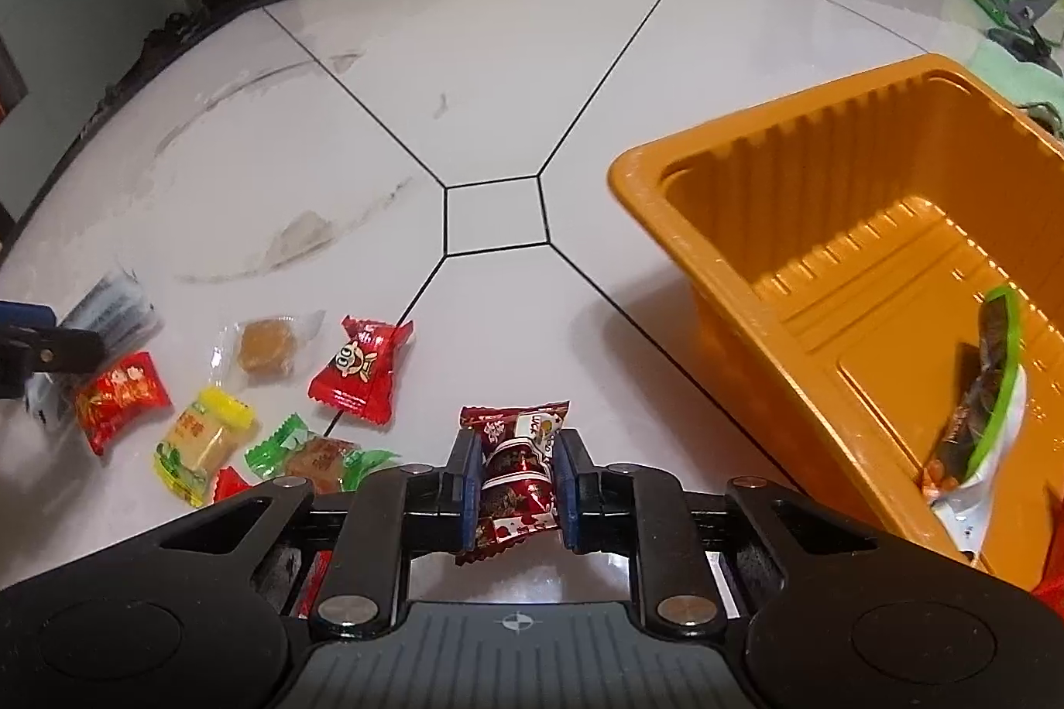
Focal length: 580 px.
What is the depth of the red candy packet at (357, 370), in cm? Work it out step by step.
True size ≈ 3.3 cm
Endpoints: (348, 411), (370, 321)
Size in pixels = sqrt((370 - 348)^2 + (411 - 321)^2) = 93 px
Depth = focal length * true size / size in pixels = 580 * 3.3 / 93 = 20.6 cm
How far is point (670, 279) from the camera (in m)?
0.229
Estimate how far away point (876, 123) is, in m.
0.204
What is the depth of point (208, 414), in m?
0.198
